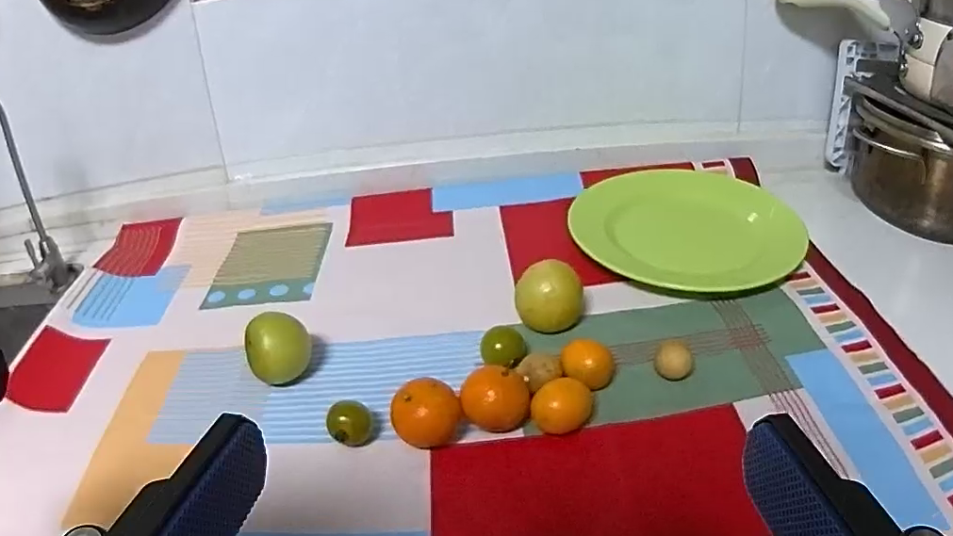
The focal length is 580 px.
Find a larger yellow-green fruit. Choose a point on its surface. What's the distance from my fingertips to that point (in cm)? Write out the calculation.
Where the fingertips would meet: pixel (510, 403), depth ≈ 12.9 cm
Larger yellow-green fruit: pixel (551, 300), depth ≈ 39.4 cm
Ahead = object depth - fingertip depth = 39.4 - 12.9 = 26.5 cm
Right of the fingertips ≈ 3.0 cm
Down from the fingertips ≈ 0.2 cm
Straight-line distance = √(ahead² + right² + down²) = √(26.5² + 3.0² + 0.2²) = 26.7 cm
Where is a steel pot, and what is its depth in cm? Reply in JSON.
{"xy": [912, 180], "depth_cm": 47.8}
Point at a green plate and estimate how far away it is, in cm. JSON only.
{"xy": [687, 231], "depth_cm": 52.2}
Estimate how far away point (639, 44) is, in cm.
57.6
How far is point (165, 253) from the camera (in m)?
0.54
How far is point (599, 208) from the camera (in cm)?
54.9
